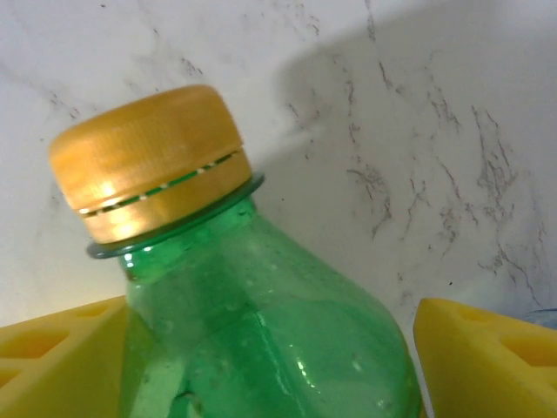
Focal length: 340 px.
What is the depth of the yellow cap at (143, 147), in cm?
6.6
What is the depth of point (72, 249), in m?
0.084
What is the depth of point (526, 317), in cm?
15.3
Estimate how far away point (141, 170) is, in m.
0.064
